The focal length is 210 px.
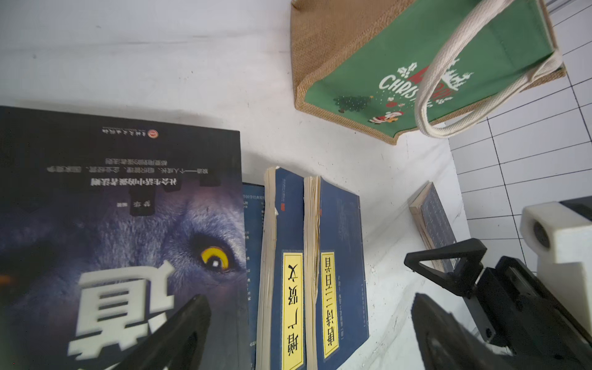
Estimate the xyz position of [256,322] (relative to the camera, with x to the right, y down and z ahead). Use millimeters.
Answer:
(-41, 107, 173)

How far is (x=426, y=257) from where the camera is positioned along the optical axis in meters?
0.233

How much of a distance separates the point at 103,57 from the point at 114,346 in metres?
0.208

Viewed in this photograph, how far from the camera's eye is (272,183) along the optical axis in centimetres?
20.3

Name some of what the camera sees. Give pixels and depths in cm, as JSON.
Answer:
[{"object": "black book", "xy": [121, 224], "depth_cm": 13.5}]

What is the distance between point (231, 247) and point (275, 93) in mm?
202

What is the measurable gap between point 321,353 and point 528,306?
181mm

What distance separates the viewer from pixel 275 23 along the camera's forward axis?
1.008 feet

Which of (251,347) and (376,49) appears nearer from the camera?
(251,347)

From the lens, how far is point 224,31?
0.254 meters

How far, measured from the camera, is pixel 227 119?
233 millimetres

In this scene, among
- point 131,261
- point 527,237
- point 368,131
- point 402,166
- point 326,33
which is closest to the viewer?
point 131,261

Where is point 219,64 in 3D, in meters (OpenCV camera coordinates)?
(-0.101, -0.132, 0.241)

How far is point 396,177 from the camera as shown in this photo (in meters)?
0.427

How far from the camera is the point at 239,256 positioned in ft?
0.538

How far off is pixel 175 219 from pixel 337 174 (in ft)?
0.749

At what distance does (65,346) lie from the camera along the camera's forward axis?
113mm

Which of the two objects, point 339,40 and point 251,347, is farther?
point 339,40
